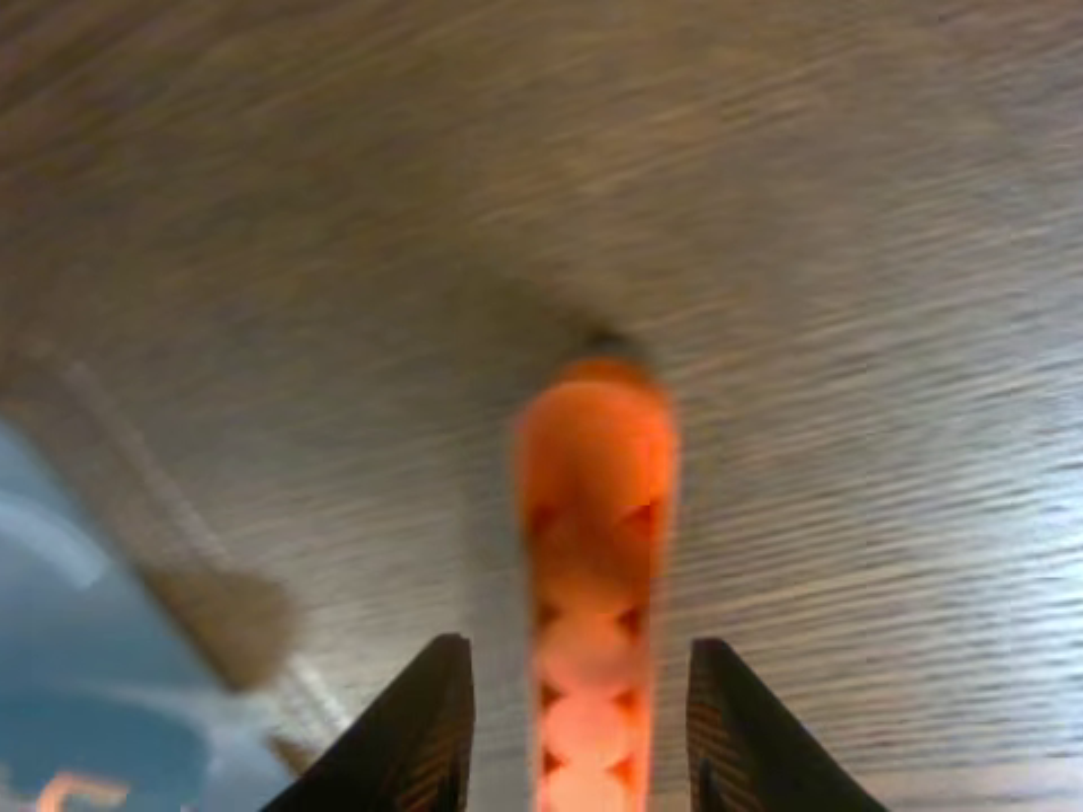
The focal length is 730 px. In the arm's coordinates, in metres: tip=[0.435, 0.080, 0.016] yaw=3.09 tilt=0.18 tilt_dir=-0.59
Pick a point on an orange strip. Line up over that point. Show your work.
Orange strip: pixel (599, 567)
Going straight down, the gripper lands at: (573, 656)
Offset right in the picture ≈ 0.003 m
Offset up in the picture ≈ 0.014 m
Picture right, in the arm's axes = (cos(yaw), sin(yaw)) = (cos(3.09), sin(3.09)) = (-0.999, 0.052)
Picture up, in the arm's axes = (-sin(yaw), cos(yaw)) = (-0.052, -0.999)
Move = offset right × picture right + offset up × picture up = 0.003 × (-0.999, 0.052) + 0.014 × (-0.052, -0.999) = (-0.004, -0.014) m
Goal = tip + move = (0.435, 0.080) + (-0.004, -0.014) = (0.431, 0.066) m
Length of the move = √((-0.004)² + (-0.014)²) = 0.015 m
Already lined up (within 0.02 m)? 0.015 < 0.02, so yes
